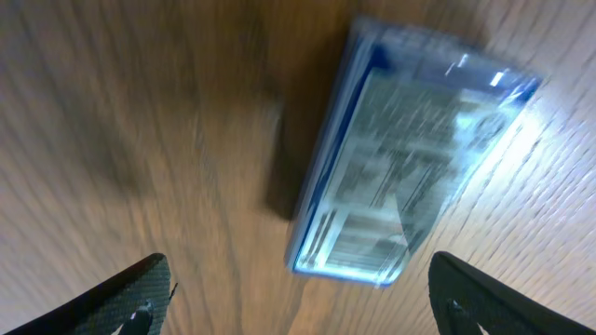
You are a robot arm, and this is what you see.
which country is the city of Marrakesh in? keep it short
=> Morocco, in North Africa
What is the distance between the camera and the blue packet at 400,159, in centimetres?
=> 7.0 cm
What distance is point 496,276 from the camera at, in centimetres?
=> 13.4 cm
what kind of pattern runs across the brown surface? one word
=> grain
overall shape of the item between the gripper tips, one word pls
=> rectangular
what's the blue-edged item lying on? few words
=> a brown wooden surface
